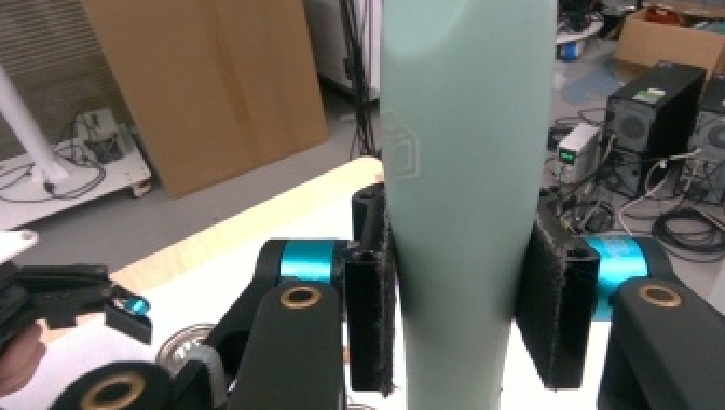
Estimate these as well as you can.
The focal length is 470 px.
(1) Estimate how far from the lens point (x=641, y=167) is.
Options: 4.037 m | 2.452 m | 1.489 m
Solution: 1.489 m
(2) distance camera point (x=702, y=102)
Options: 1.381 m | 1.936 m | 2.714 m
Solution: 1.381 m
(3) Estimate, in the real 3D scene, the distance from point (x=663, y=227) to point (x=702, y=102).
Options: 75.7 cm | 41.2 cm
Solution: 41.2 cm
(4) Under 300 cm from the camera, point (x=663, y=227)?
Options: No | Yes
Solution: Yes
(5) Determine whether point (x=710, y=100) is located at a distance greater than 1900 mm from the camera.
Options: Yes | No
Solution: No
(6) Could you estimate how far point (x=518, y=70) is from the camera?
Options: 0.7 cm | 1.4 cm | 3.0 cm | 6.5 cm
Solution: 6.5 cm
